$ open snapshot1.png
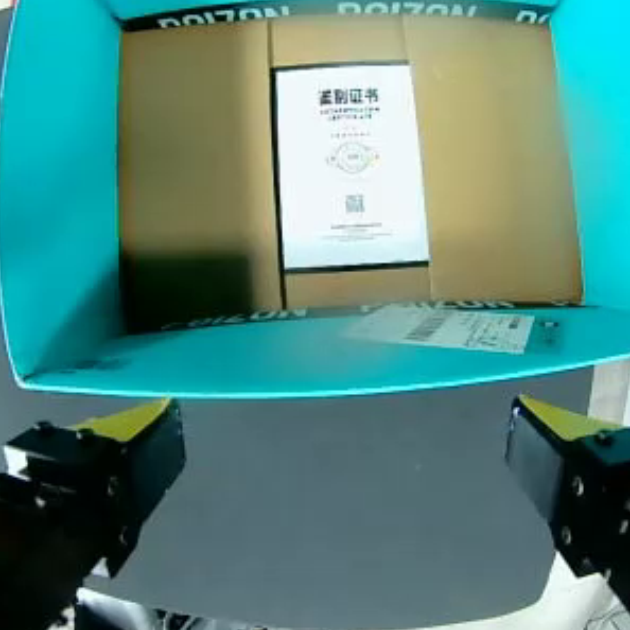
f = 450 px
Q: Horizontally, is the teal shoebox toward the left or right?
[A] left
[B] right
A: A
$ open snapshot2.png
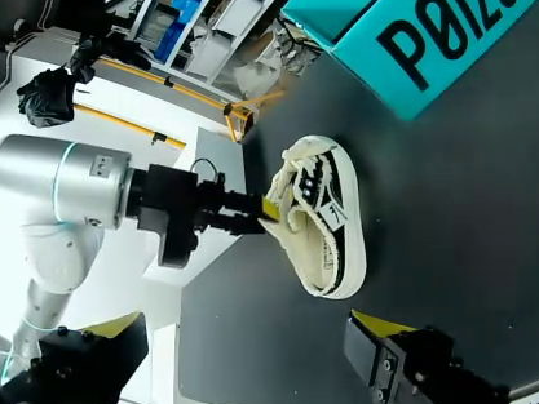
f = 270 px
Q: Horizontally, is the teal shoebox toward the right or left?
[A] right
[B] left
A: A
